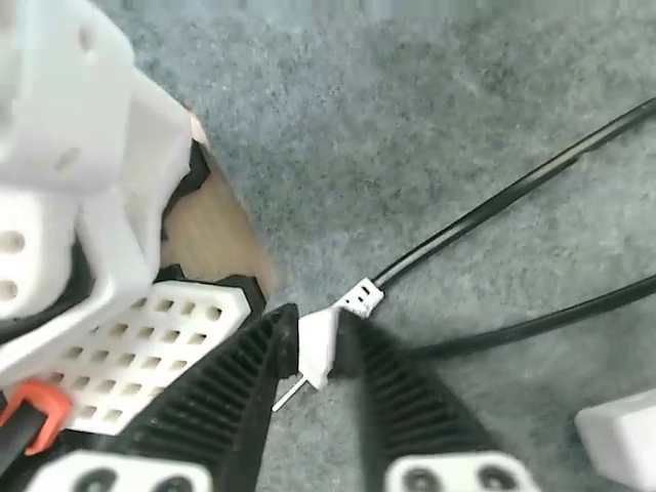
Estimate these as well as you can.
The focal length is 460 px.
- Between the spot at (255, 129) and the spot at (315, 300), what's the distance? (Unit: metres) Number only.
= 0.067
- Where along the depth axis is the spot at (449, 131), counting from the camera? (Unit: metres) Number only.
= 0.165
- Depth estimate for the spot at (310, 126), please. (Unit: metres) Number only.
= 0.170
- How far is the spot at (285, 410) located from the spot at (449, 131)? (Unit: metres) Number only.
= 0.117
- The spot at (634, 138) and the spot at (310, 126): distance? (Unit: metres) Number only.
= 0.113
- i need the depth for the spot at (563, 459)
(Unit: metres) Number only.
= 0.162
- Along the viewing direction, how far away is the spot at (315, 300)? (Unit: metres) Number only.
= 0.170
